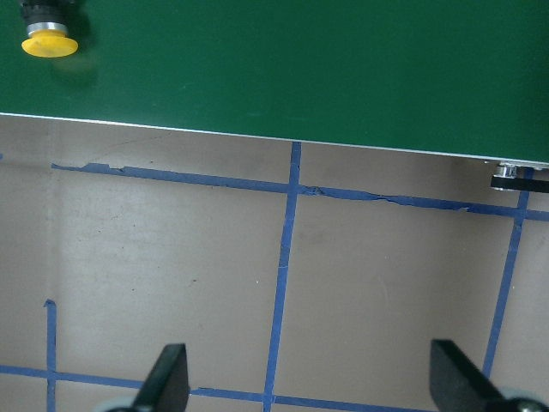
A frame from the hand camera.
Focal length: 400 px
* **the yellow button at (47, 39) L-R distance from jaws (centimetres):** 18.8 left
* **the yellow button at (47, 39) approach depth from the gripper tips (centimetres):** 15.9
